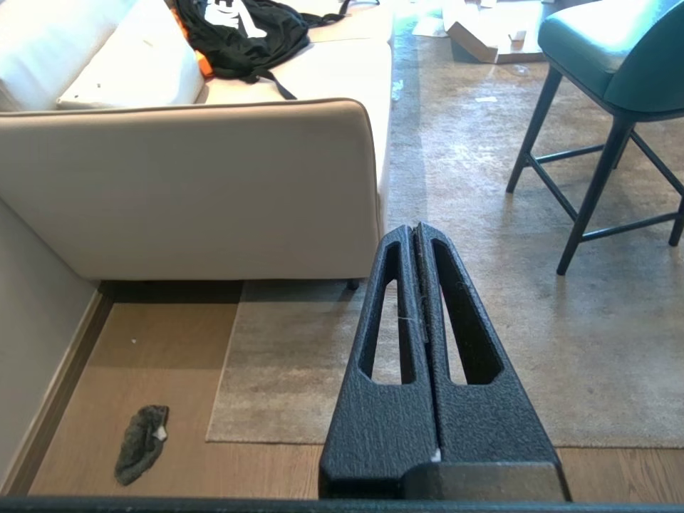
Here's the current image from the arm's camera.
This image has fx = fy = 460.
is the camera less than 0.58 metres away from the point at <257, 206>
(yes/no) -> no
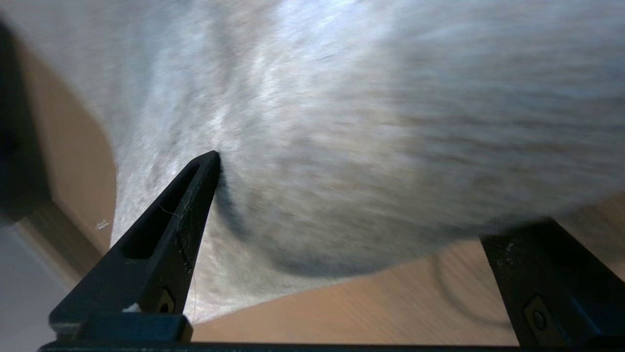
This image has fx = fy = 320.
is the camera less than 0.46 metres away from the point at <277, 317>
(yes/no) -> yes
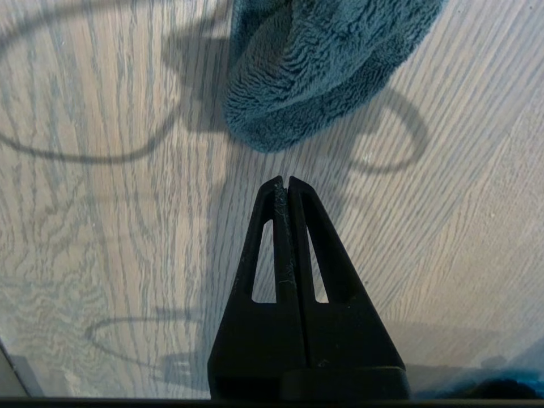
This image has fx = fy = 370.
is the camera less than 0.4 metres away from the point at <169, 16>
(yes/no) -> yes
